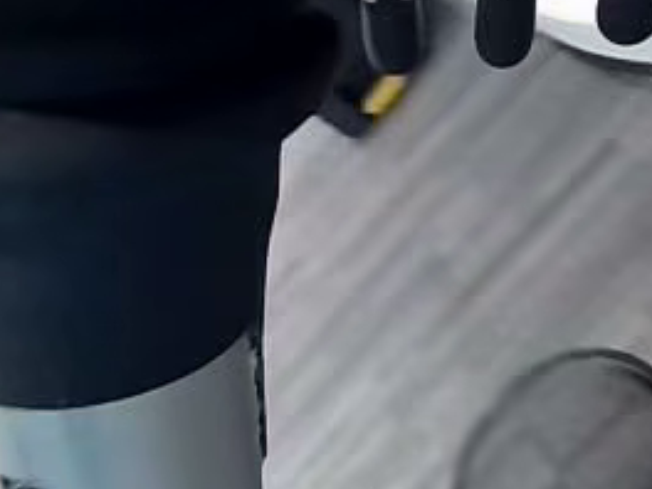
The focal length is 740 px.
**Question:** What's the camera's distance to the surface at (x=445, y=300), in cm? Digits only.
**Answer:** 129.6

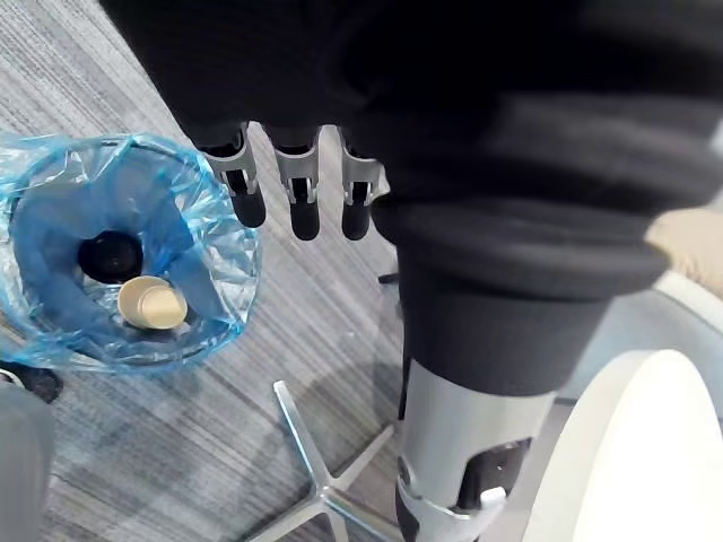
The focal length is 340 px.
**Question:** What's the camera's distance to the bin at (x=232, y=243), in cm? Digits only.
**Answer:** 40.4

